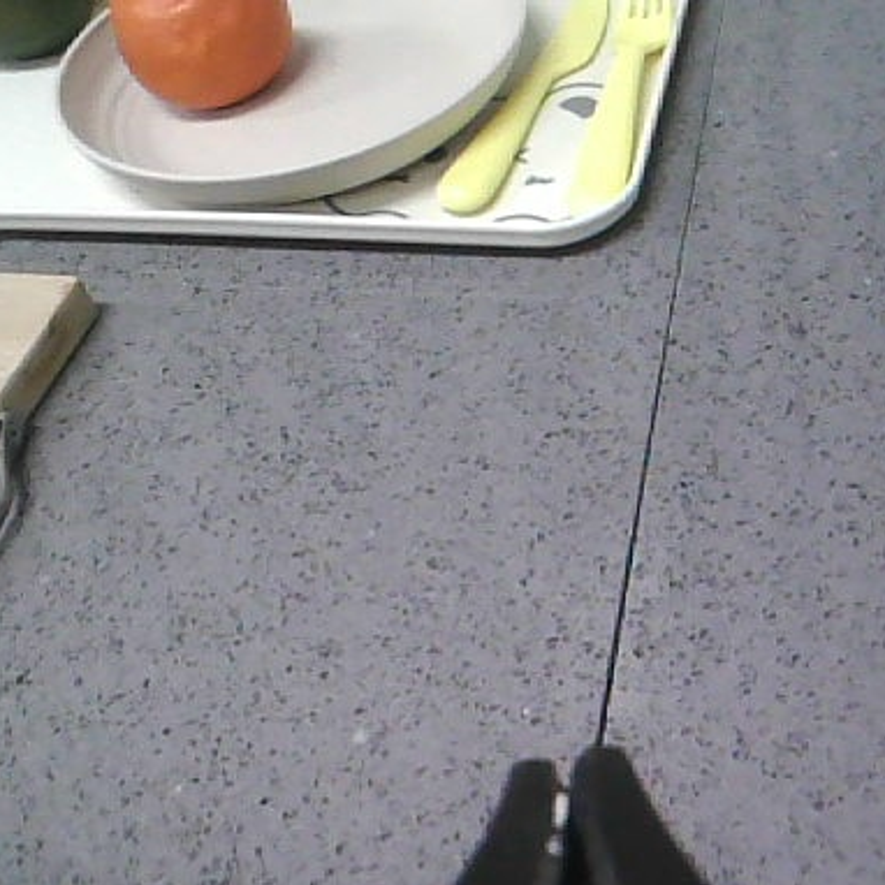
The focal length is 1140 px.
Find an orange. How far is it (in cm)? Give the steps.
Pixel: (202, 56)
Edges: (123, 55), (286, 55)
Size in pixels = 286 - 123 = 163 px
Actual size ≈ 6.4 cm
Distance = focal length · actual size / size in pixels = 1140 · 6.4 / 163 = 44.8 cm
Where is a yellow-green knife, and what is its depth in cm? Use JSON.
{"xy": [469, 186], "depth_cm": 43.5}
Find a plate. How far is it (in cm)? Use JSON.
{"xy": [381, 79], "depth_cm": 50.2}
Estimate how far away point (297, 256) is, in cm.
43.7
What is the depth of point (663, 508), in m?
0.337
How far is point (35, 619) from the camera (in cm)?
33.8
